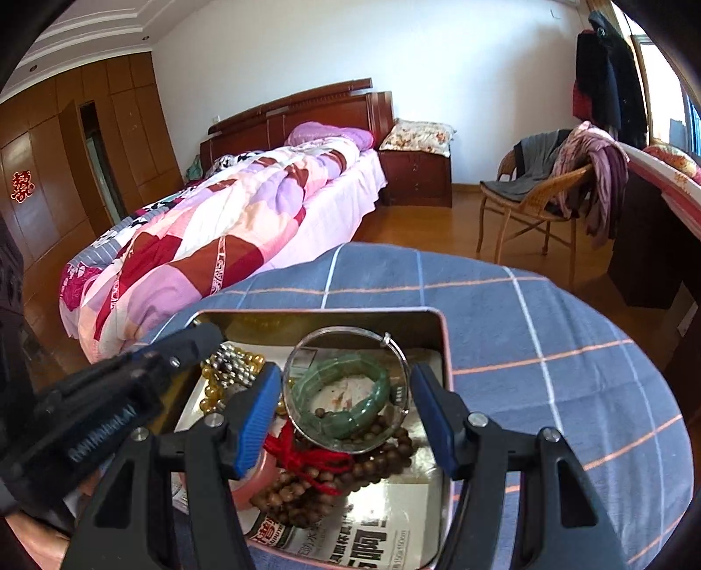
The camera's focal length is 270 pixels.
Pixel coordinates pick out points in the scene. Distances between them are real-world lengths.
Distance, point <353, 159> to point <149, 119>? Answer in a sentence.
The real-world distance between point <353, 159> and point <149, 119> is approximately 287 cm.
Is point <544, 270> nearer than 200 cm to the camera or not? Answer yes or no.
Yes.
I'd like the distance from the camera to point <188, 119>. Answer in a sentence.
The distance from the camera to point <188, 119> is 227 cm.
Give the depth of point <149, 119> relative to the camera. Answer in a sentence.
Point <149, 119> is at a depth of 208 cm.
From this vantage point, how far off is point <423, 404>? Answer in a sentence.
The z-distance from the camera to point <423, 404> is 10 cm.
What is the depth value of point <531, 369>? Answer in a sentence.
The distance between the lens and point <531, 369> is 15 cm.
